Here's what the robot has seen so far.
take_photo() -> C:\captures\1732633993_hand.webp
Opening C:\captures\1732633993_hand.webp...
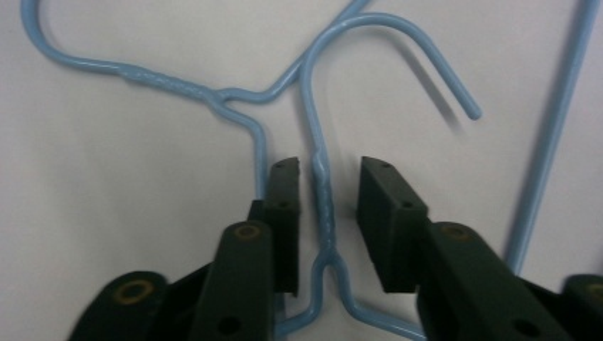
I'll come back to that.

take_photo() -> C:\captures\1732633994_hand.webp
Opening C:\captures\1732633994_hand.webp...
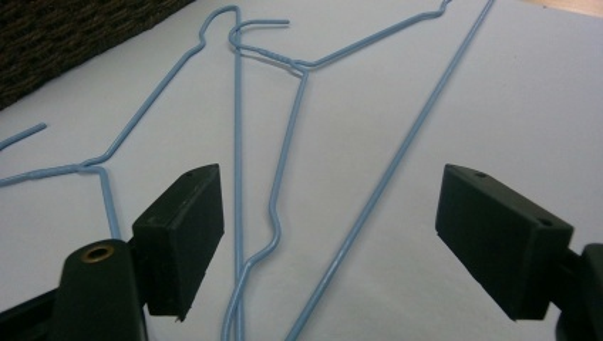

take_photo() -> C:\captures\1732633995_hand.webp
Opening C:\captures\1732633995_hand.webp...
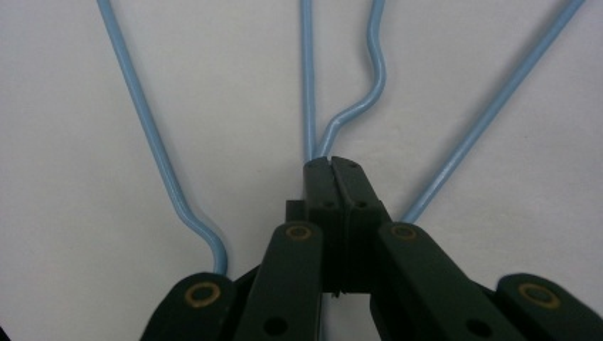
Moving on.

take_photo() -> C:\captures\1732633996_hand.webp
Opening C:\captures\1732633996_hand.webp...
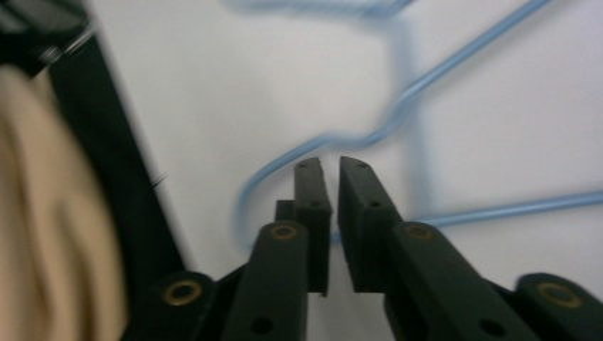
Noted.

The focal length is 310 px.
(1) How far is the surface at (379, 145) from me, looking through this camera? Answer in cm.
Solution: 13.2
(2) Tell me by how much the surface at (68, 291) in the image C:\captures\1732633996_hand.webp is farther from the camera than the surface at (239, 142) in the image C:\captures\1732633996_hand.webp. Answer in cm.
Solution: 3.5
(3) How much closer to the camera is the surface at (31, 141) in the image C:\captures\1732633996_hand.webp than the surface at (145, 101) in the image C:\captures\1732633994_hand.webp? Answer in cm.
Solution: 5.1
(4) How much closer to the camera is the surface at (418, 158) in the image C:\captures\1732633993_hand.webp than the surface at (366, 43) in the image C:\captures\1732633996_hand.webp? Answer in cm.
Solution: 2.8
